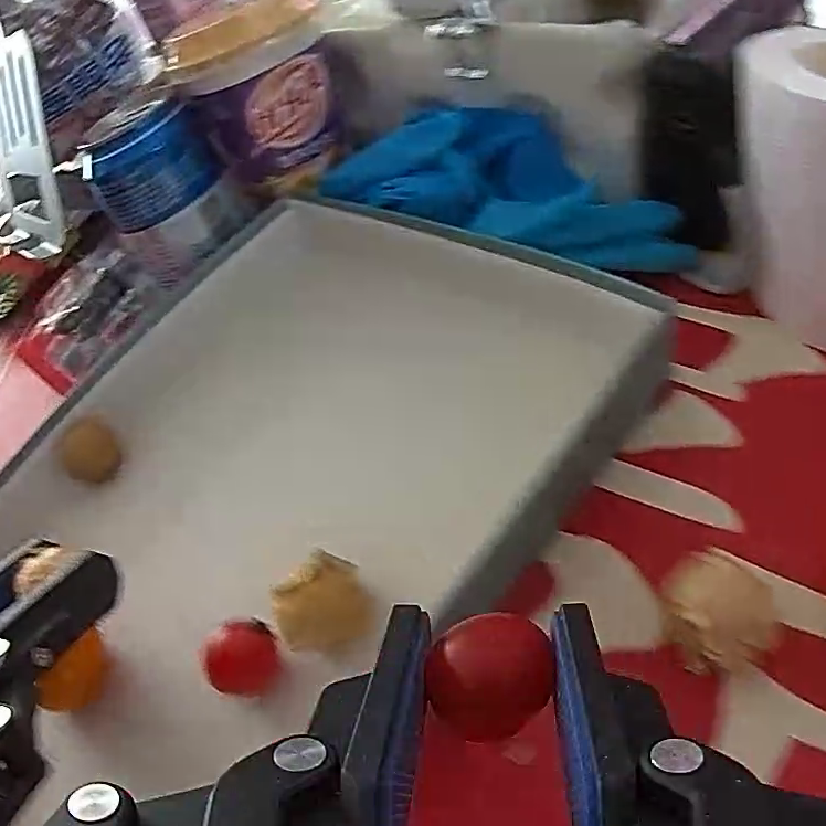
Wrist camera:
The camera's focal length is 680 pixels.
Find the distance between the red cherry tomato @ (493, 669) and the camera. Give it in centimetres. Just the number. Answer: 10.3
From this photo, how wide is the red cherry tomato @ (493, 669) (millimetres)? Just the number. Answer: 22
